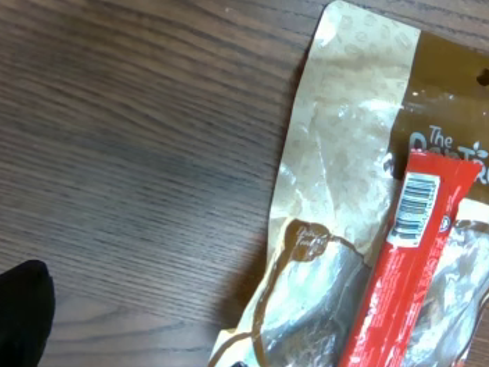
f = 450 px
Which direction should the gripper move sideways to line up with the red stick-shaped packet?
Right

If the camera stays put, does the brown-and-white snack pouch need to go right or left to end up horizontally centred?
Left

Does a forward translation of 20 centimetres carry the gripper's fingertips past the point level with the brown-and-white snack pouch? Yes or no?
Yes

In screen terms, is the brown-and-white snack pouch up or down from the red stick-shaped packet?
Up

